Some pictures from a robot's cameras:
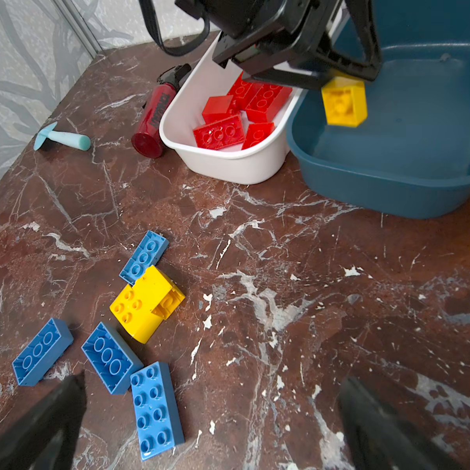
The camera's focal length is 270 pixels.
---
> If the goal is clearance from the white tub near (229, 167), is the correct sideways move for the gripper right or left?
left
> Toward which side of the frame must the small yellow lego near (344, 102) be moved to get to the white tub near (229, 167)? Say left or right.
left
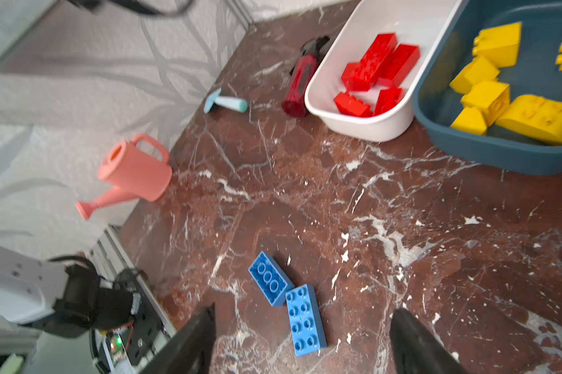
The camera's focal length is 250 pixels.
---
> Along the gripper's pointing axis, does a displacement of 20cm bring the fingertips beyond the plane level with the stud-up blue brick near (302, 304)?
Yep.
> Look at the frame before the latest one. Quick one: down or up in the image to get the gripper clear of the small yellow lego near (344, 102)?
down
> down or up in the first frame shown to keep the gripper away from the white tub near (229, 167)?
down
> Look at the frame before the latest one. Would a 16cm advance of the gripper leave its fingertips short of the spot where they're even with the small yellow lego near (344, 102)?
Yep.
